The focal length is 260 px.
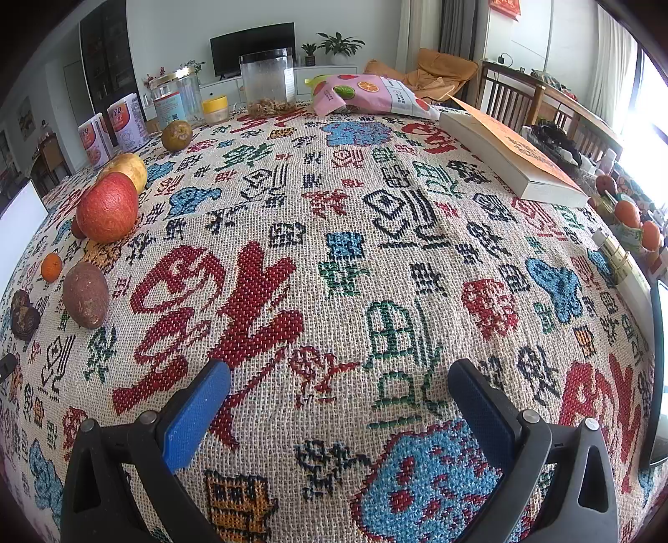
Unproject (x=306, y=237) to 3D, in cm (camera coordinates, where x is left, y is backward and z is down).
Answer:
(2.0, -16.2, -3.2)

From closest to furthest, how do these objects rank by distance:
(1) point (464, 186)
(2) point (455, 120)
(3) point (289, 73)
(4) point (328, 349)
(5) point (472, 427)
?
(5) point (472, 427), (4) point (328, 349), (1) point (464, 186), (2) point (455, 120), (3) point (289, 73)

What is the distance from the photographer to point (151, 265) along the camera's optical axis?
0.152 m

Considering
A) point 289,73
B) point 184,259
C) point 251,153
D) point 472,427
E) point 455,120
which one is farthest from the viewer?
point 289,73

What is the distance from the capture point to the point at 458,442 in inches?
3.48

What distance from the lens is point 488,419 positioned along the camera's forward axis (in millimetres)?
66

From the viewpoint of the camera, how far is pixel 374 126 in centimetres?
29.2

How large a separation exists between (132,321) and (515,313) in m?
0.238

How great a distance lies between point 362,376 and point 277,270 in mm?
77

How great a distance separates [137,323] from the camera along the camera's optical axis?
12.3 cm

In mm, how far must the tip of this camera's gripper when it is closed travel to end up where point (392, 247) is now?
76

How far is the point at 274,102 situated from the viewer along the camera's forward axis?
0.321 m

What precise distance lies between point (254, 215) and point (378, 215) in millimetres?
86

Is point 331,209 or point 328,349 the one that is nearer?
point 328,349

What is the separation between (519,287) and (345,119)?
318 millimetres

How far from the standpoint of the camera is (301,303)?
0.133 meters

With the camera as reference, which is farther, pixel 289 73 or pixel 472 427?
pixel 289 73

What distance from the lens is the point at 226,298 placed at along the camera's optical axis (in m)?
0.135

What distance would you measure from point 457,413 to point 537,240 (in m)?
0.163

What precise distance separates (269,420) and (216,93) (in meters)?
2.995

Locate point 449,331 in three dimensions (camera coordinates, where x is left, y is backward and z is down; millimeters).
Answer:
(-56, -121, 22)

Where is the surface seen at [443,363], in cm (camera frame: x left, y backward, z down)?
(-5.0, -11.2, 3.6)

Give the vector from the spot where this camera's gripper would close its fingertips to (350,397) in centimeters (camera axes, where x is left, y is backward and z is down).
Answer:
(-0.4, 2.6, 1.1)

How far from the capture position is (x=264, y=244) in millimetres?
161

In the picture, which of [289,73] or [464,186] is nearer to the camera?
[464,186]

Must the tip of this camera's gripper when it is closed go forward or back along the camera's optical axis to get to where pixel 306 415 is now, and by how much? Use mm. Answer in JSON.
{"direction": "back", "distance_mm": 30}

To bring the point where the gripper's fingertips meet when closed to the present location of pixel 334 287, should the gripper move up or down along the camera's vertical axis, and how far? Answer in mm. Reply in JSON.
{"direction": "up", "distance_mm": 36}
